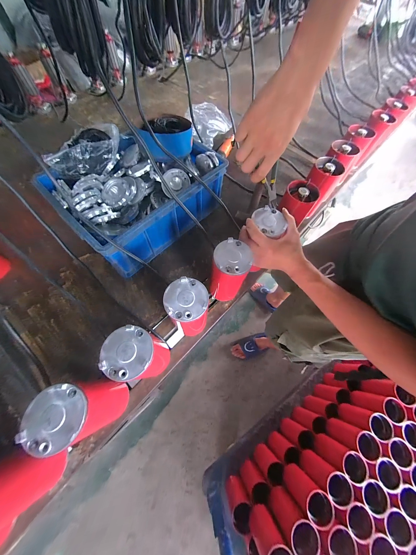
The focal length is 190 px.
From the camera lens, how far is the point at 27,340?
0.430m

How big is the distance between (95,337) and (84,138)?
18.63 inches

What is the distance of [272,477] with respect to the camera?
65.9 cm

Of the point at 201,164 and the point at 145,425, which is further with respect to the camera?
the point at 145,425

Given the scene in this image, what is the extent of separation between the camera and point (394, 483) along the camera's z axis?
0.556 metres

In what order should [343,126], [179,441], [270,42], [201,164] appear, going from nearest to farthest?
[201,164]
[343,126]
[179,441]
[270,42]

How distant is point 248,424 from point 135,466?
2.160 ft

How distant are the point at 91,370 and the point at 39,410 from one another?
159mm

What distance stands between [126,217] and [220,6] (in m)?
0.462

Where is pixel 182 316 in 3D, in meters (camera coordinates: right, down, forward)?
(-0.041, 0.063, 0.298)

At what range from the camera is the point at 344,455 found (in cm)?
58.6

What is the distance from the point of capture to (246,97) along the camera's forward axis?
98.2 cm

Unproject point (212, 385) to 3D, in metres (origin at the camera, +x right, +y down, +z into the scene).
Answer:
(0.025, 0.668, 1.148)

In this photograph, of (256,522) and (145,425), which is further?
(145,425)

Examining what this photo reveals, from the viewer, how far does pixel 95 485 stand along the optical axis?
1.004 m

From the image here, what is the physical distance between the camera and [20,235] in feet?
1.688

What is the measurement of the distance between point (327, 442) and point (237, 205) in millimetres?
870

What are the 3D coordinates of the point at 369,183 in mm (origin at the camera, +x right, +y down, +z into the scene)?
(1717, -997, 1971)

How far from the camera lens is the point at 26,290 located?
1.564 ft

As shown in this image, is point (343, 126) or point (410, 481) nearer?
point (410, 481)

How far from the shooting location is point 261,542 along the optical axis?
526 mm

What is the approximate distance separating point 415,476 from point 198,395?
0.903 meters

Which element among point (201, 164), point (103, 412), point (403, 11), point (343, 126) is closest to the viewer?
point (103, 412)
